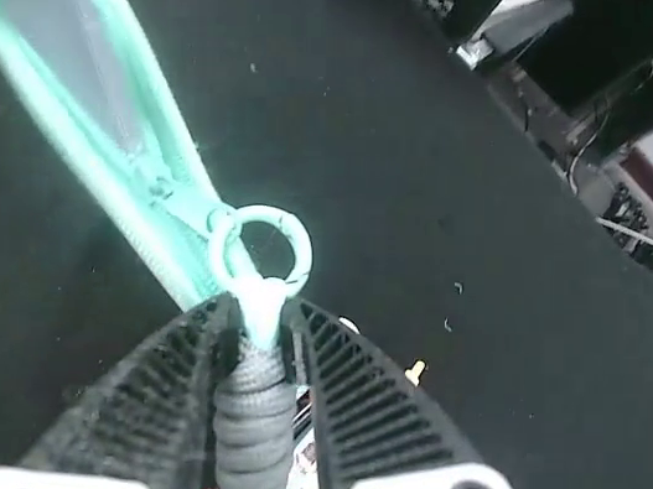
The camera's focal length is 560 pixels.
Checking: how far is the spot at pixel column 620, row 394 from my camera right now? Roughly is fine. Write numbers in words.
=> forty-three centimetres
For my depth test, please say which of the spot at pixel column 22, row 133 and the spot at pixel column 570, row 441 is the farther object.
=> the spot at pixel column 570, row 441
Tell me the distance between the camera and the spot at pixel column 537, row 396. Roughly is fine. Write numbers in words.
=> forty centimetres
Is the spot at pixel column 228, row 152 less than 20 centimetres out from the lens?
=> no
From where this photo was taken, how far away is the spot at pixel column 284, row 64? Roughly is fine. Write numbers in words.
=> forty-two centimetres
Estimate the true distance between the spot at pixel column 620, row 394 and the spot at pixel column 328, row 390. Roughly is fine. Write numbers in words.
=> forty-one centimetres
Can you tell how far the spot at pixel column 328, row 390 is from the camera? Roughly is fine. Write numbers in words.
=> ten centimetres
